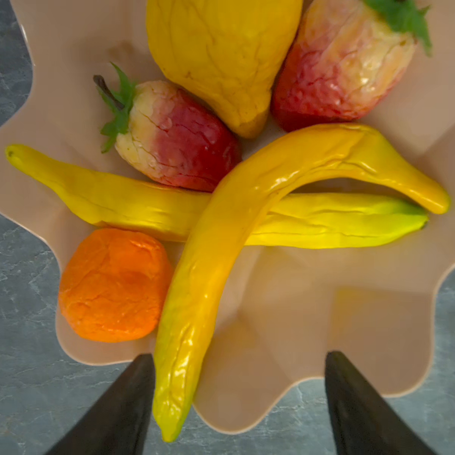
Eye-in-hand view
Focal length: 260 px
Question: To centre the strawberry at pixel (352,49) in the frame, would a right or left pan of the camera help?
A) right B) left
Answer: A

Question: Moving the strawberry at pixel (352,49) the greatest distance sideways to touch a side border, which border, left or right, would it touch?
A) right B) left
Answer: B

Question: Which way should the gripper drift, left or right, to steer clear of the peach bowl at pixel (307,302)?
A) left B) right
Answer: A

